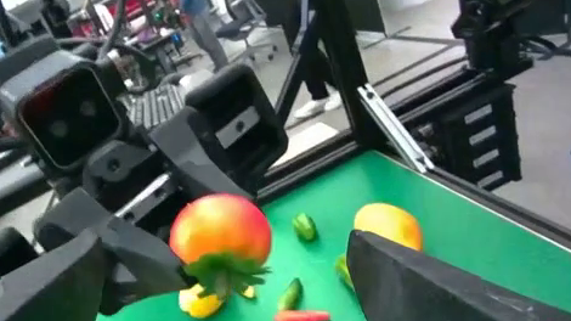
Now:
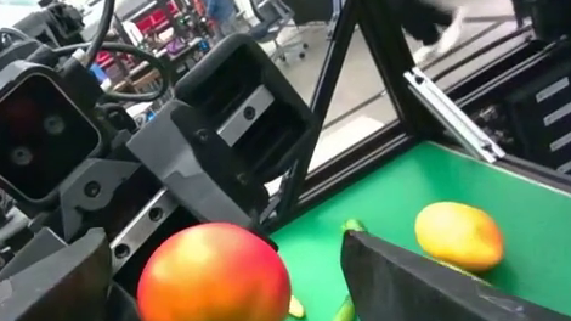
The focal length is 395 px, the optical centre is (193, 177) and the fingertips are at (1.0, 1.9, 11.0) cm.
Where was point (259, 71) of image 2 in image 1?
[252, 96]
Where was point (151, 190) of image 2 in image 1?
[154, 173]
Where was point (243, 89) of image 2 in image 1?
[237, 106]
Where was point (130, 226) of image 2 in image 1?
[137, 200]
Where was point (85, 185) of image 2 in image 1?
[109, 160]
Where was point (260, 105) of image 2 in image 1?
[249, 121]
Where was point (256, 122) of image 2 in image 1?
[245, 134]
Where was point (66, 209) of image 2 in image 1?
[87, 178]
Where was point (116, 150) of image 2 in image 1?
[132, 136]
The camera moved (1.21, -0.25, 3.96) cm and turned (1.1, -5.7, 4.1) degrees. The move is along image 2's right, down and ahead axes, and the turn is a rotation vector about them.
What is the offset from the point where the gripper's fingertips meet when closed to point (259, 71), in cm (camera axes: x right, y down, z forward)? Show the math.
Match in image 1: (252, 96)
Lens distortion: too large to triangulate
Depth ≈ 17.1 cm
Right of the camera = (x − centre x) × depth ÷ focal length = (259 − 193) × 17.1 ÷ 395 = 2.9 cm
Down from the camera = (y − centre y) × depth ÷ focal length = (71 − 177) × 17.1 ÷ 395 = -4.6 cm
From the fingertips = (right, down, depth) − fingertips = (2.9, -4.6, 17.1) − (1.0, 1.9, 11.0) = (1.9, -6.5, 6.1) cm
Between the fingers? no
